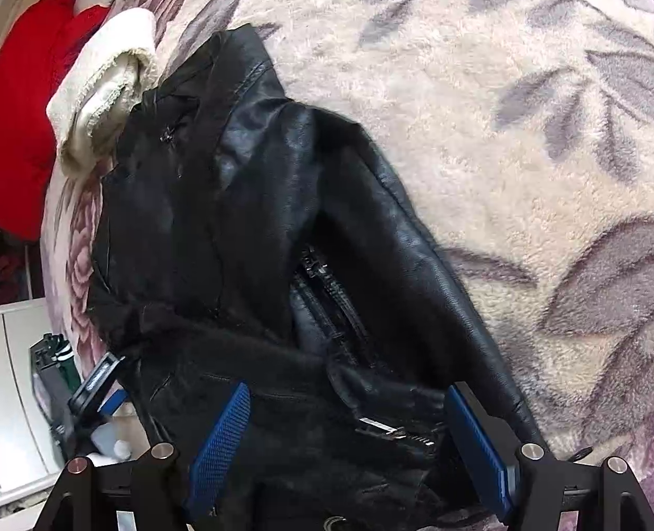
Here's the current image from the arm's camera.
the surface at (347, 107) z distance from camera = 21 cm
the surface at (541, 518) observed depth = 4 cm
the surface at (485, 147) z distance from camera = 16 cm
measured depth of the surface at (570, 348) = 14 cm
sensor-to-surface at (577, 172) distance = 13 cm
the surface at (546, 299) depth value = 14 cm
